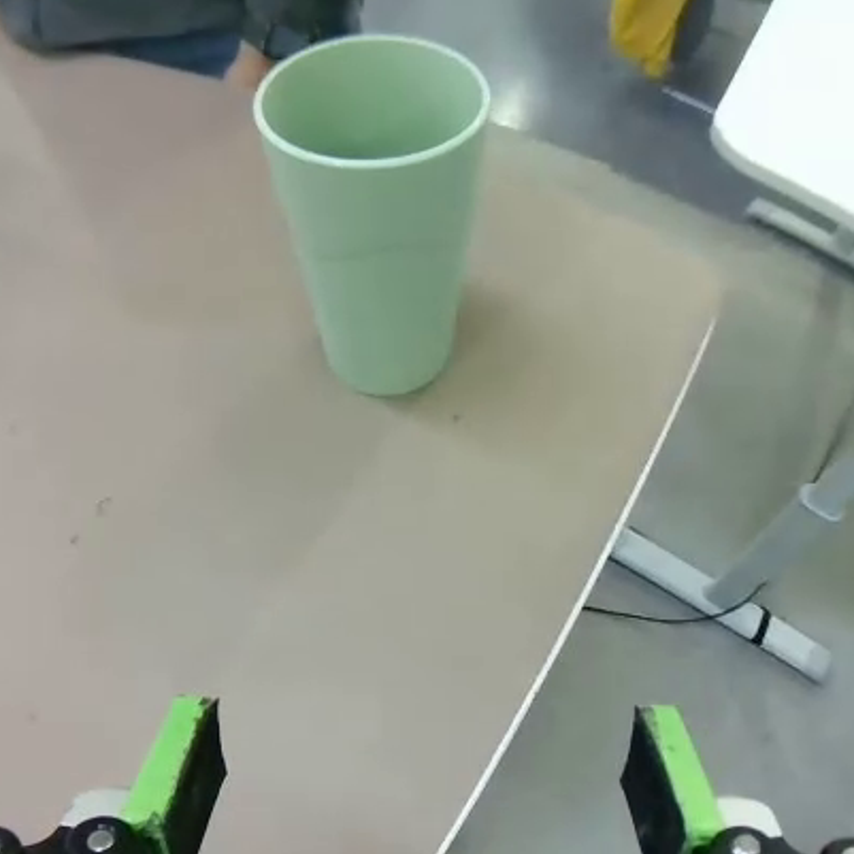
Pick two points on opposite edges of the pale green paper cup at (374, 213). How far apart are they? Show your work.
Physical span ≈ 7.5 cm
Opposite edges: (277, 199), (469, 228)
Apparent span = √((469 − 277)² + (228 − 199)²) = 194 px
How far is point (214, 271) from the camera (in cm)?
43.1
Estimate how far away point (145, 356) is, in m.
0.406
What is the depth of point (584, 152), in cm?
167.9
